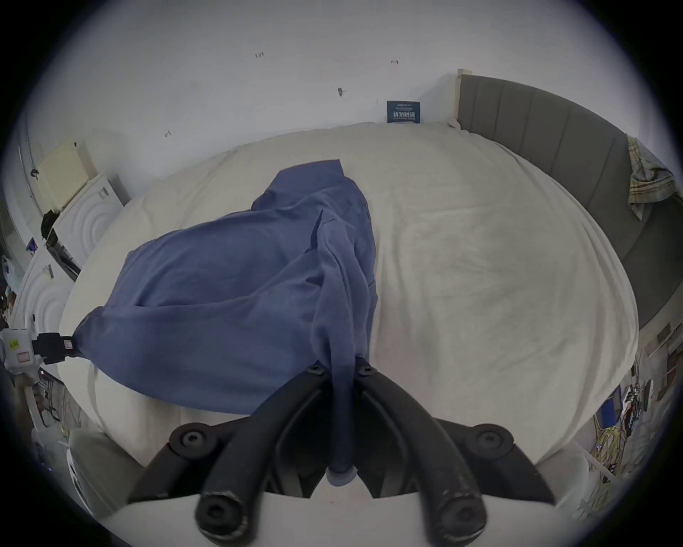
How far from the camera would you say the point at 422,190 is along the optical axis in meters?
0.344

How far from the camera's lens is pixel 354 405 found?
3.33 inches

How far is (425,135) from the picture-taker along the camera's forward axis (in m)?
0.574

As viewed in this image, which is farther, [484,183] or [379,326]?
[484,183]

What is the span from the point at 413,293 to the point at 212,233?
31.9 cm

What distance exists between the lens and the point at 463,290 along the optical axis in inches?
8.63

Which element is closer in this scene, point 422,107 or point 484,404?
point 484,404

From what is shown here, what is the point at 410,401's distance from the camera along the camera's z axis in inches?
2.63

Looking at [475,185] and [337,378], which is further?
[475,185]

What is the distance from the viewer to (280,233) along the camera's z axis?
10.83 inches

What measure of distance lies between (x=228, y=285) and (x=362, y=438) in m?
0.233

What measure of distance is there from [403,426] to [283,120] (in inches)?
44.67

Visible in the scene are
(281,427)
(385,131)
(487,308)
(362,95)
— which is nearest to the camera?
(281,427)

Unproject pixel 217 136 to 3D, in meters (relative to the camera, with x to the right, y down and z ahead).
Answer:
(-0.658, -0.728, 0.782)

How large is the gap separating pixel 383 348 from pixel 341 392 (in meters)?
0.115

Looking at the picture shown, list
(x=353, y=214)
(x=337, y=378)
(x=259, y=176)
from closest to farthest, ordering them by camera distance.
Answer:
(x=337, y=378), (x=353, y=214), (x=259, y=176)

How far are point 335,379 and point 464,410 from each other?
155 millimetres

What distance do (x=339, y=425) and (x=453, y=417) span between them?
0.458 feet

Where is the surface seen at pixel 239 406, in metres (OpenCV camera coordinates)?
(-0.099, 0.129, 0.153)

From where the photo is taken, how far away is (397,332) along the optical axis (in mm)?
203

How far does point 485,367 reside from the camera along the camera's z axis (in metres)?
0.163

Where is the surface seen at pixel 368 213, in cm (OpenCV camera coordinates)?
(4.1, -9.2, 29.5)

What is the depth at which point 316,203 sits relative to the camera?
0.292 m
